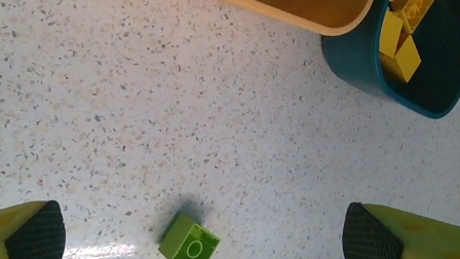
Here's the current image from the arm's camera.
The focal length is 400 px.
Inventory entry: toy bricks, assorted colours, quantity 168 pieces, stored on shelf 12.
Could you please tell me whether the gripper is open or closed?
The gripper is open.
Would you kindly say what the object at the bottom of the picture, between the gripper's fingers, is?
A green toy brick
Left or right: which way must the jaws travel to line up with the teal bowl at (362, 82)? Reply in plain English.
With respect to the fingers, the teal bowl at (362, 82) is located on the right.
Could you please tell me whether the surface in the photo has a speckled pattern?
Yes, the surface is speckled.
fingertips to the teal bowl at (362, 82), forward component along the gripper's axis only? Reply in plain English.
The approach depth from the fingertips to the teal bowl at (362, 82) is about 0.241 meters.
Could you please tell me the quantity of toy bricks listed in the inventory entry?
168 pieces
